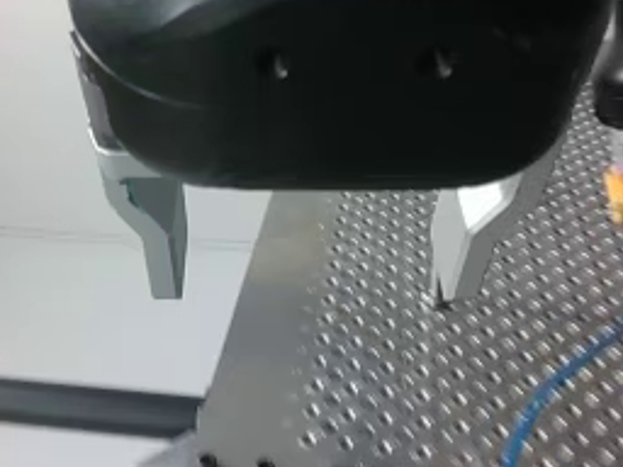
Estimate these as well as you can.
Operator: Tell me the distance from the camera to the surface at column 40, row 100. [m] Roughly is fine.
Robot: 1.6 m
Operator: Depth reading at the surface at column 178, row 378? [m] Roughly is fine.
Robot: 1.4 m
Operator: Estimate how far from the lens the surface at column 229, row 249 is. [m] Roughly is fine.
Robot: 1.8 m
Operator: What depth does the camera see the surface at column 81, row 463 at? [m] Roughly is fine.
Robot: 1.3 m
Operator: Guess how far the surface at column 49, row 81 is from the lens. [m] Roughly is fine.
Robot: 1.6 m
